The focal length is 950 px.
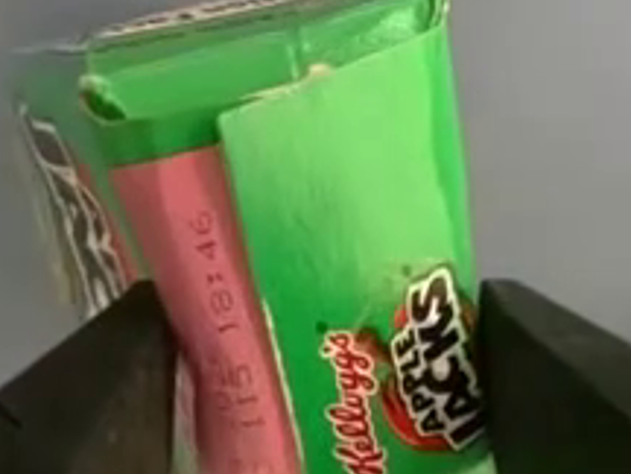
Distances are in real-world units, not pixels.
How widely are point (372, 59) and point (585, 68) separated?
0.521 feet

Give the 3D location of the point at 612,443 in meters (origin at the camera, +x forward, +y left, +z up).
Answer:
(0.081, -0.024, -0.017)

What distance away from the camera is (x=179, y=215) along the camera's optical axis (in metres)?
0.09

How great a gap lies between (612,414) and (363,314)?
0.03 metres

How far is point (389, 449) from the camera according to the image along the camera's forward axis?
0.10 metres

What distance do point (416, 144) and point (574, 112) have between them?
154 mm

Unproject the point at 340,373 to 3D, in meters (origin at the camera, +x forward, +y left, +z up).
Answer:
(0.096, -0.002, -0.013)

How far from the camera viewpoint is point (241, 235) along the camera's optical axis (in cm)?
9.0

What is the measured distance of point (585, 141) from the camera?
24.2 cm

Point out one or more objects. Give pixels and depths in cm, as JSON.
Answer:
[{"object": "green cereal box", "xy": [311, 352], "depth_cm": 9.4}]

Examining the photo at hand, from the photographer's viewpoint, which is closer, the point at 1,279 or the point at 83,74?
the point at 83,74

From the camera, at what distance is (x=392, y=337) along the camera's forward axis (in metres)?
0.10

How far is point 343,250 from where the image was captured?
0.309 ft

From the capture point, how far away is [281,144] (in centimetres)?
8.9

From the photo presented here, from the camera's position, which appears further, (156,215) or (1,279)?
(1,279)

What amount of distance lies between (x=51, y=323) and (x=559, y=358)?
0.16m

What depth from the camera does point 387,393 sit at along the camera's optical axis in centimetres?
9.9
